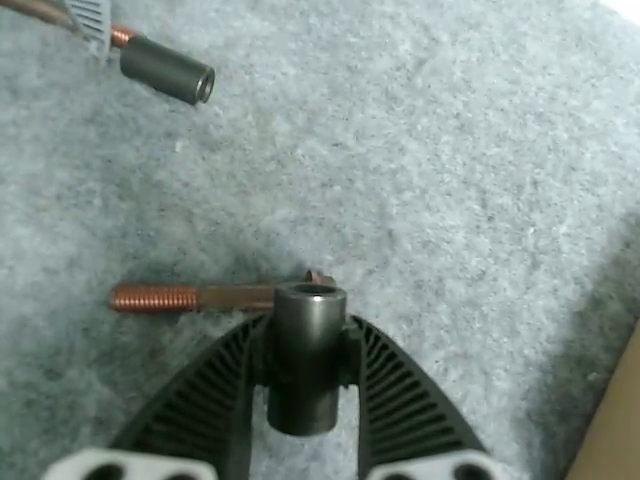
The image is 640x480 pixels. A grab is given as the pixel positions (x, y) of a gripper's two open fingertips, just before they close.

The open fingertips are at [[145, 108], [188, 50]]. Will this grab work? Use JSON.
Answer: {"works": true}

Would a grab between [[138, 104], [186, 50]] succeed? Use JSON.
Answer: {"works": true}

